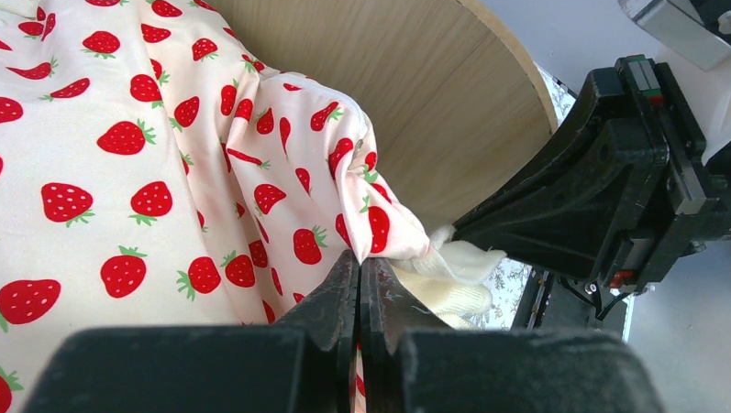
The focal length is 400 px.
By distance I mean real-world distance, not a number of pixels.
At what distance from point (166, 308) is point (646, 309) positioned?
60.5 cm

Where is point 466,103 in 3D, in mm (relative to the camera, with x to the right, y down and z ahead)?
(62, -63, 241)

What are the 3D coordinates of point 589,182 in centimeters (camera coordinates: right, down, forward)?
(9.1, -1.0, 15.8)

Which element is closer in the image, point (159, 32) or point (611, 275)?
point (611, 275)

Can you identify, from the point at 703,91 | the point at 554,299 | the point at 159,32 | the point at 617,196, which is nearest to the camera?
the point at 703,91

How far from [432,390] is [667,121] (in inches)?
6.54

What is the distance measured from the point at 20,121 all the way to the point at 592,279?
273mm

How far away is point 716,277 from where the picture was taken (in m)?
0.614

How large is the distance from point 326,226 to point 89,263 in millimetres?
95

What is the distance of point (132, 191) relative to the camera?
0.564 feet

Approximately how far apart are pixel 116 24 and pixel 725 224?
0.295 metres

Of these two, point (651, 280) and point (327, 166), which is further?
point (651, 280)

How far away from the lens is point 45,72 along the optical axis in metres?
0.188

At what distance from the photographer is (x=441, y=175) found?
11.86 inches

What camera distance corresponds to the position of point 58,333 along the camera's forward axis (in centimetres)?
14.4

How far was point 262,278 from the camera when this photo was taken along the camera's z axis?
19.9 cm

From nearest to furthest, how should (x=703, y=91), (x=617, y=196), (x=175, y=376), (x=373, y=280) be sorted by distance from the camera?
(x=175, y=376) < (x=373, y=280) < (x=703, y=91) < (x=617, y=196)

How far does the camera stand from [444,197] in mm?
318

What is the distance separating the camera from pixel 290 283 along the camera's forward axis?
0.579ft

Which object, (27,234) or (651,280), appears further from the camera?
(651,280)

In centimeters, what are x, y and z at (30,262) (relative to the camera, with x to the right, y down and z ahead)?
(-12.4, 2.1, 14.7)

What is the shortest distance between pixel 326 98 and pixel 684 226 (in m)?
0.153

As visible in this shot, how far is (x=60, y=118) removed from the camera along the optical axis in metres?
0.170
